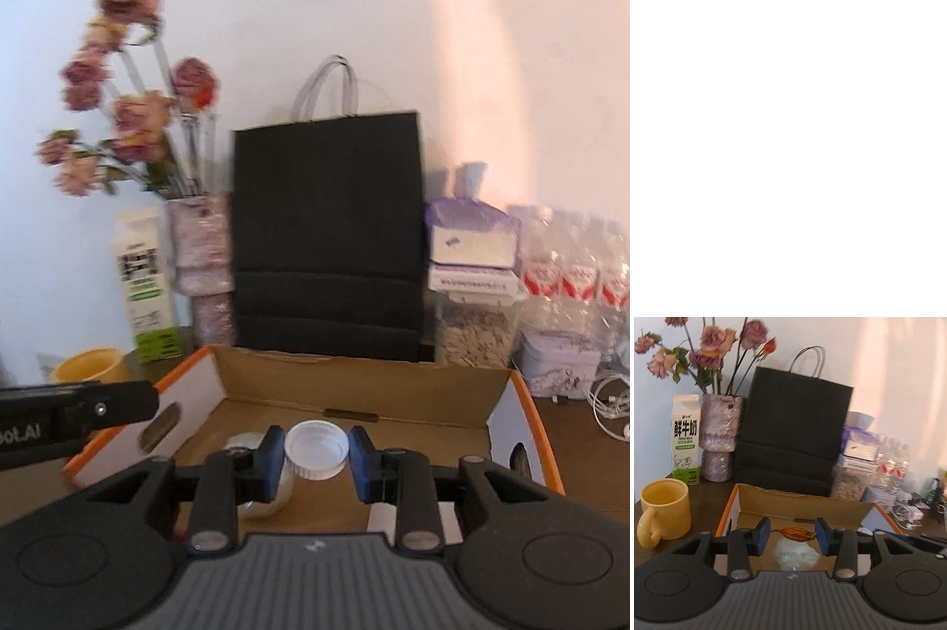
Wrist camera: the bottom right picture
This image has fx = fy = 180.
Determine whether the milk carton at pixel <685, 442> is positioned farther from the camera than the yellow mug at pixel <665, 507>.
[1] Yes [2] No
1
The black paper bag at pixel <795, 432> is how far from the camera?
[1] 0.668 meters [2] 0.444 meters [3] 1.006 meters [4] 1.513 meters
2
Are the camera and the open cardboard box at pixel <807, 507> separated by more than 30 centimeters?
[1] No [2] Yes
2
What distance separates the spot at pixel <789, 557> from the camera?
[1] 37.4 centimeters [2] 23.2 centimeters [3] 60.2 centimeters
2
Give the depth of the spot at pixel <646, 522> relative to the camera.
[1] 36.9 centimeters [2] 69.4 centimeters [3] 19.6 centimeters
3
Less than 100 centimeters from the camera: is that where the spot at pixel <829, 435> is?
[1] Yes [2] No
1
